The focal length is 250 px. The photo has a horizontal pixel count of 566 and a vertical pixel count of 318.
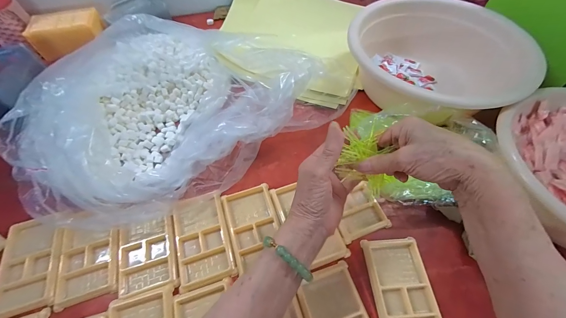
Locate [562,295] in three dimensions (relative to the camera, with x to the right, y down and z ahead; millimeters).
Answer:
(195, 96, 176)

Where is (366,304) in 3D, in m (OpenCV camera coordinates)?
(0.111, 0.193, 0.335)

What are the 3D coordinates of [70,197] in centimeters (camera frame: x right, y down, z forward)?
(-32.2, 5.9, 38.3)

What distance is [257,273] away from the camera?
0.846ft

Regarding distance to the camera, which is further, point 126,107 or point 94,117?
point 126,107

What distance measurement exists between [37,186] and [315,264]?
43.0 cm

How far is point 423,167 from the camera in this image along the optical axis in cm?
23.5

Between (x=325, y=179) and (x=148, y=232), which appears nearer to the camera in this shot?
(x=325, y=179)

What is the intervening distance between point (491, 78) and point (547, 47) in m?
0.52

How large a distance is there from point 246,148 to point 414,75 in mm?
415

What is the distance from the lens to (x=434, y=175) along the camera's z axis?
23.2 centimetres

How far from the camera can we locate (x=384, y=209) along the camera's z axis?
16.08 inches

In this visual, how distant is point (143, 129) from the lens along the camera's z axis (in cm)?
49.5

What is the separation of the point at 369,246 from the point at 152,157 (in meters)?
0.39

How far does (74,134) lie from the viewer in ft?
1.23

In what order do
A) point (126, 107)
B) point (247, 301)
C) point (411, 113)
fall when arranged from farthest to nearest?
1. point (126, 107)
2. point (411, 113)
3. point (247, 301)

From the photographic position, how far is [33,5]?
0.64 meters

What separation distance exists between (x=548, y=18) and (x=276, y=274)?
3.712 ft

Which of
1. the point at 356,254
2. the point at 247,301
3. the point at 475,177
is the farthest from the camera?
the point at 356,254

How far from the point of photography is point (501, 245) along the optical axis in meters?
0.20

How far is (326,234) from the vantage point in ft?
0.94

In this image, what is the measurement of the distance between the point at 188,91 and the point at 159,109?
0.223ft

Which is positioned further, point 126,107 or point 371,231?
point 126,107
